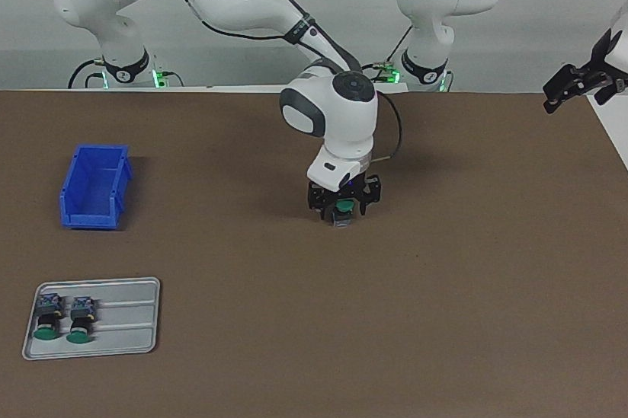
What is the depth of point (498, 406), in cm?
80.2
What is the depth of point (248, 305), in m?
0.90
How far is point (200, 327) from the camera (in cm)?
87.7
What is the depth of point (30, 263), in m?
0.94
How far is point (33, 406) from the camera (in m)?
0.79
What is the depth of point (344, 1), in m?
1.74
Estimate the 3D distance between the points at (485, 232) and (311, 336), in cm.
44.2
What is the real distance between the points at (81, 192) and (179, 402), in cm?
49.6
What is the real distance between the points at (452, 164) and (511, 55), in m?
1.16
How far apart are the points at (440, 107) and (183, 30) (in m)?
1.07
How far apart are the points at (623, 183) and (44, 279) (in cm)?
128.9
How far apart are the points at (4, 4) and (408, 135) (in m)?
1.50
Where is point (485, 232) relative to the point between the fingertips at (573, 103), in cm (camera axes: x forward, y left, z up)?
21.4, 5.0, -23.8
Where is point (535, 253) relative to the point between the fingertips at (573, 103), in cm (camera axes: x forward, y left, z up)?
19.1, -4.3, -28.0
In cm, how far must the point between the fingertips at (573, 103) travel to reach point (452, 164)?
34.2
